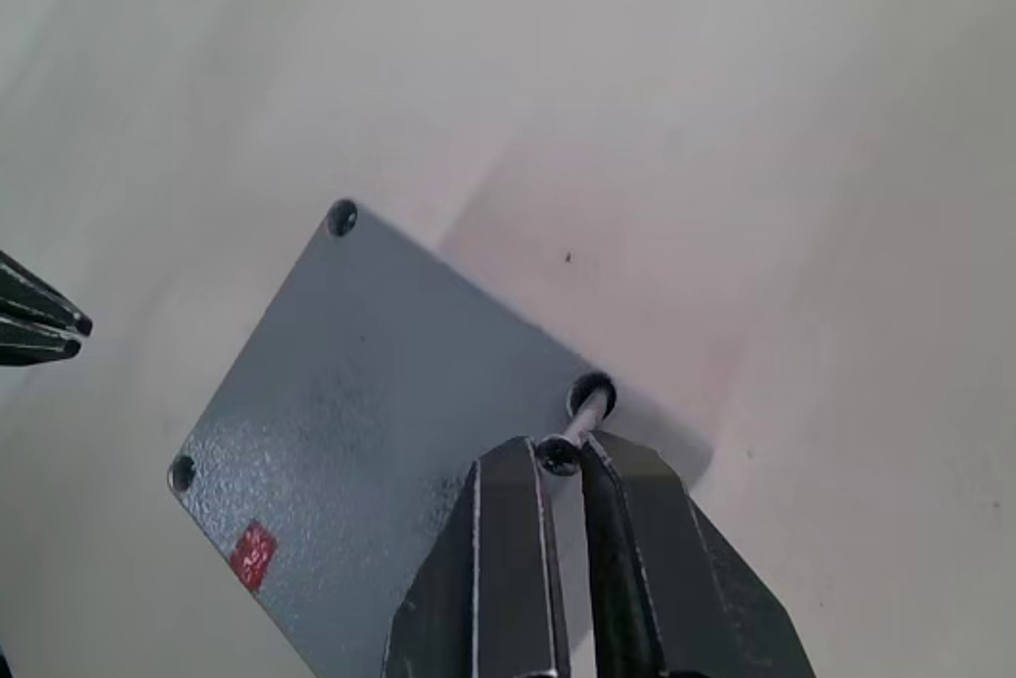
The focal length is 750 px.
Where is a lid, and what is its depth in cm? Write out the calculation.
Pixel: (379, 444)
Edges: (253, 594), (471, 282)
Apparent span = √((471 - 253)² + (594 - 282)²) = 381 px
Actual span ≈ 6.8 cm
Distance from the camera = focal length × actual span / apparent span = 750 × 6.8 / 381 = 13.4 cm
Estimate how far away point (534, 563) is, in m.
0.069
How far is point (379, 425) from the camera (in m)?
0.132
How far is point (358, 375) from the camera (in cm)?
13.7
